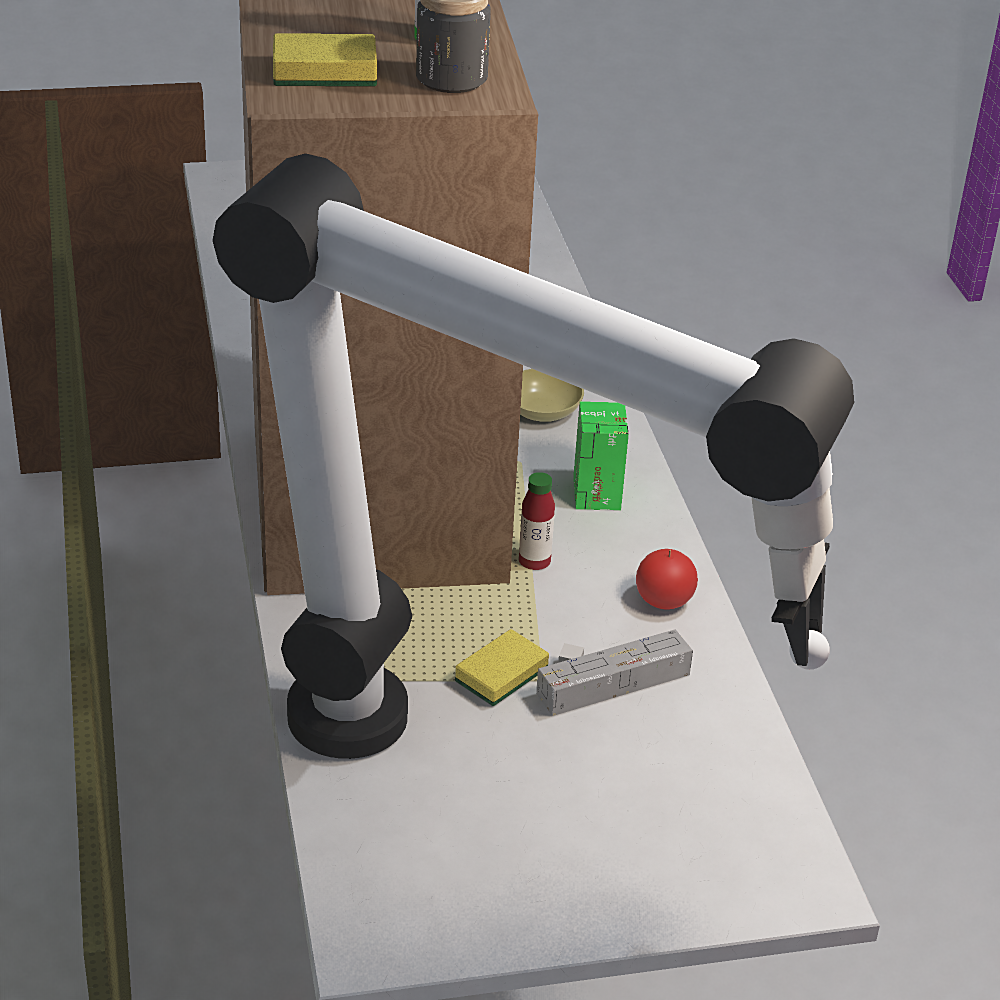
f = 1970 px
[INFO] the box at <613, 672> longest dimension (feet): 0.6
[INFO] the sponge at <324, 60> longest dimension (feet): 0.4
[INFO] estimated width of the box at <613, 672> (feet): 0.2
